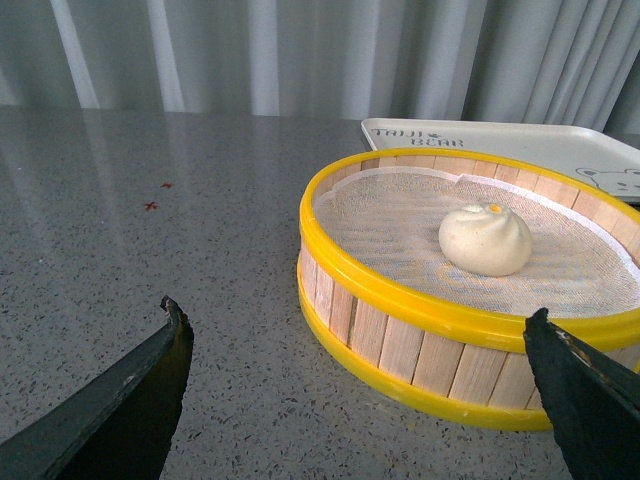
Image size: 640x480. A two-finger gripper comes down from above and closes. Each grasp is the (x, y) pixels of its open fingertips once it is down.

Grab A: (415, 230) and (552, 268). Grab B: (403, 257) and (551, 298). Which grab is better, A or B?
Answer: A

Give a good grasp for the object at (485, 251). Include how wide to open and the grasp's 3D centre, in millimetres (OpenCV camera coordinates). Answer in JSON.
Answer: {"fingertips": [[417, 231], [550, 267]], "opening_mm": 87, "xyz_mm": [108, 2, 267]}

